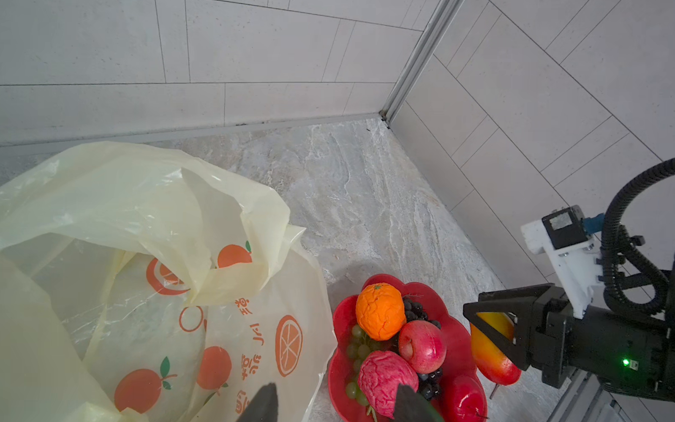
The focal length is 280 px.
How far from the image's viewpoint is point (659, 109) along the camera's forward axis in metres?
0.456

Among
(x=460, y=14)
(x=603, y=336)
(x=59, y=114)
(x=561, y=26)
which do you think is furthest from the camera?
(x=460, y=14)

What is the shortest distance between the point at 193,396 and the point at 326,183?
1.289 feet

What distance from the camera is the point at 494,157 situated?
66.7 cm

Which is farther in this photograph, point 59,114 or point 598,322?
point 59,114

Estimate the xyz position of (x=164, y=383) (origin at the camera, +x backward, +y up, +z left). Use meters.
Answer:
(-0.314, -0.188, 0.201)

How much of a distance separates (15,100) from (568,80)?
2.853 ft

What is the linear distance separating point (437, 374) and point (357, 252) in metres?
0.222

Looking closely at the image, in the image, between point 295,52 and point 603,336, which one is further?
point 295,52

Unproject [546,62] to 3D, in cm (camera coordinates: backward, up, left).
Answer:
(-56.1, 26.1, -39.7)

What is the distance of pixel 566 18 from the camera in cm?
53.0

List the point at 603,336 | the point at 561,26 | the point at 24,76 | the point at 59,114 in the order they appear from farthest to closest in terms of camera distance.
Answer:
the point at 561,26 → the point at 59,114 → the point at 24,76 → the point at 603,336

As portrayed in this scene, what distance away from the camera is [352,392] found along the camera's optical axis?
0.363 metres

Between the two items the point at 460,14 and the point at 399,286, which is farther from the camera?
the point at 460,14

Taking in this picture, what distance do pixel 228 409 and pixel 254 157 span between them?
387 mm

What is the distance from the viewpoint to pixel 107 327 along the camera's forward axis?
325 millimetres

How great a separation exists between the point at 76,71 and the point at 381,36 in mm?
532

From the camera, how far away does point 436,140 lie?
0.778m

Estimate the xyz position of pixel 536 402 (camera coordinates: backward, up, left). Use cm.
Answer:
(-49.1, -32.7, -36.2)

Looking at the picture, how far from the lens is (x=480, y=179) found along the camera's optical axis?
70.1cm

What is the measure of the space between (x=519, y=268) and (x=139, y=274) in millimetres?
749

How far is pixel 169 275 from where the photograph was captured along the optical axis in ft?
1.243

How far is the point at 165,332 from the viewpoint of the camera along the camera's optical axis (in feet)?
1.126
